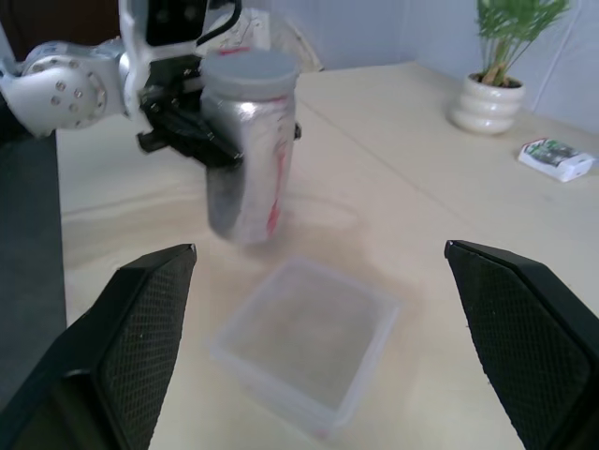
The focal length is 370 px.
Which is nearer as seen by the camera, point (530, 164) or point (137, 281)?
point (137, 281)

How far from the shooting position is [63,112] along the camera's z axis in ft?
0.949

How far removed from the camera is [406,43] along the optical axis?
2.988ft

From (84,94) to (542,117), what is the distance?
72.3cm

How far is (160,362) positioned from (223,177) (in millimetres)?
176

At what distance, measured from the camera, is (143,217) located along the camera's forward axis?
1.276 ft

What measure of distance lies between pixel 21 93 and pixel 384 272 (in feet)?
1.066

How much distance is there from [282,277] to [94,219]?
8.24 inches

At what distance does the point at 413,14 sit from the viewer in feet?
2.852

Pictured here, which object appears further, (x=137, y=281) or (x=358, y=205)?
(x=358, y=205)

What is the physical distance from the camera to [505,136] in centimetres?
59.9

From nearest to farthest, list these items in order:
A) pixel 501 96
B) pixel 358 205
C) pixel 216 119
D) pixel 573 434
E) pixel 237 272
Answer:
pixel 573 434 → pixel 216 119 → pixel 237 272 → pixel 358 205 → pixel 501 96

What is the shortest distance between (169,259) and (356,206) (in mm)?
355

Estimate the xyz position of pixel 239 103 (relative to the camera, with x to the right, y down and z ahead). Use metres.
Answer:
(-0.033, -0.068, 0.211)

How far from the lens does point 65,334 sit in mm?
61

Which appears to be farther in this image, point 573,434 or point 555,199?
point 555,199

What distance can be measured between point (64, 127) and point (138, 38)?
0.114 m

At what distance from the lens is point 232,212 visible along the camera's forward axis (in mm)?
255

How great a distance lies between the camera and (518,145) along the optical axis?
0.576 metres

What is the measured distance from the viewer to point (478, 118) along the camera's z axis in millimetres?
584

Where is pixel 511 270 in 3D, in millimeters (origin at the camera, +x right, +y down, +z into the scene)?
(44, 10, 76)

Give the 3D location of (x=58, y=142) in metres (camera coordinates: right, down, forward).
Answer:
(-0.316, -0.105, 0.488)

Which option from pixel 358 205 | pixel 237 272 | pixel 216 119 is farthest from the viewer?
pixel 358 205
